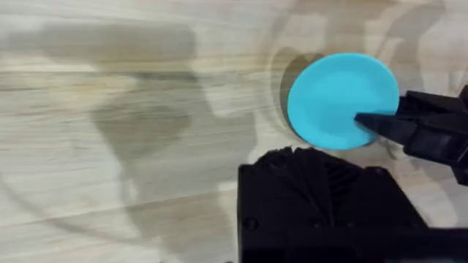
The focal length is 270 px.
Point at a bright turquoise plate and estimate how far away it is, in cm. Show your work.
Pixel: (345, 86)
Edge pixels: (307, 141), (375, 59)
Span in pixels = √((375 − 307)² + (141 − 59)²) = 107 px
True span ≈ 11.5 cm
Distance from the camera = focal length × true span ÷ span in pixels = 270 × 11.5 ÷ 107 = 29.0 cm
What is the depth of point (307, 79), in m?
0.294
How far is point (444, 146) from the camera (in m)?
0.259
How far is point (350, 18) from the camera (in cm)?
33.6
